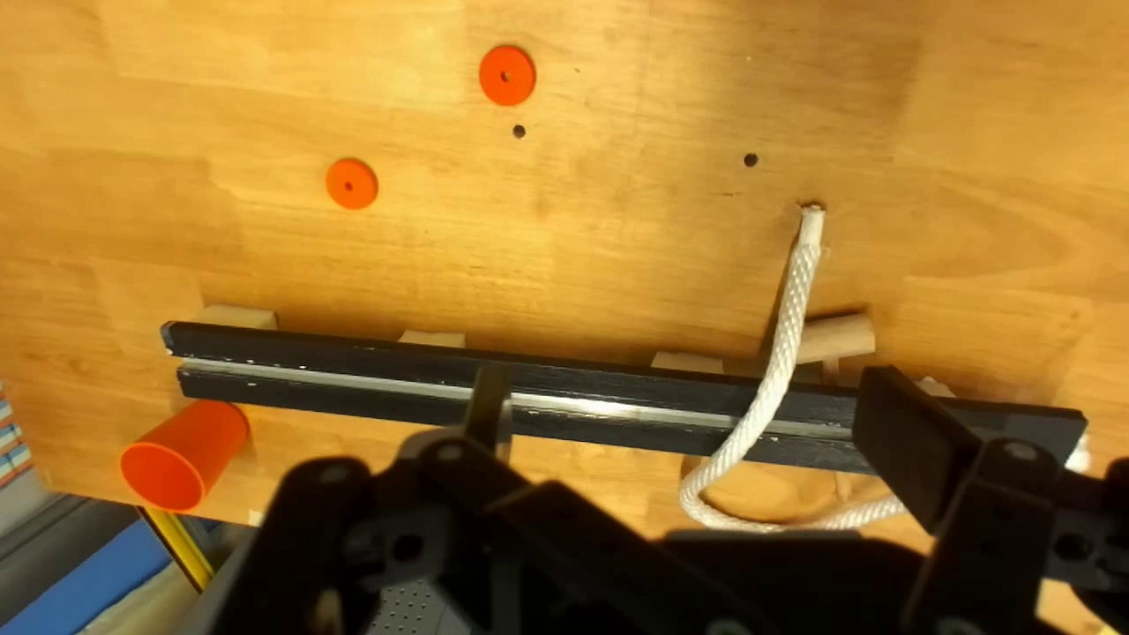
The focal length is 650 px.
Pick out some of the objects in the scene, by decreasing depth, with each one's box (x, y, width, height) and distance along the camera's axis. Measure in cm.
1. orange plastic cup: [119, 400, 129, 112], 58.0 cm
2. wooden block: [192, 304, 86, 26], 55.7 cm
3. wooden block: [399, 330, 67, 18], 53.4 cm
4. wooden block: [651, 352, 74, 22], 50.7 cm
5. orange disc: [326, 159, 52, 50], 48.8 cm
6. black metal rail: [162, 322, 924, 151], 47.3 cm
7. white braided rope: [679, 205, 411, 328], 44.5 cm
8. orange disc: [479, 46, 56, 60], 43.7 cm

